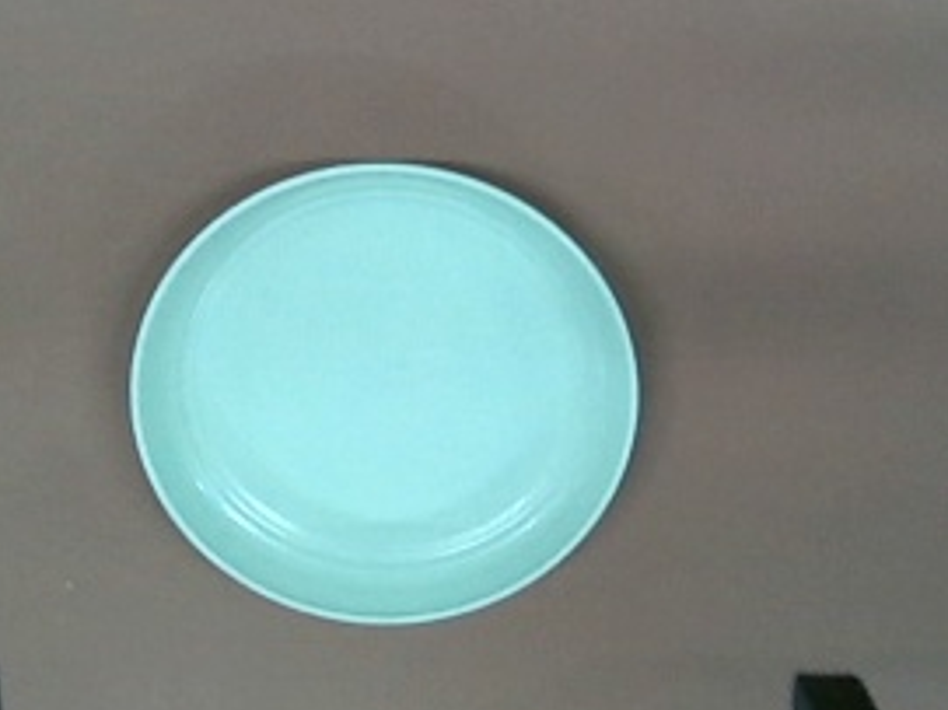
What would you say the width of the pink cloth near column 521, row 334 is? No pink cloth in view, so I can't say.
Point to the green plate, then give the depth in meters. column 386, row 396, 0.554 m
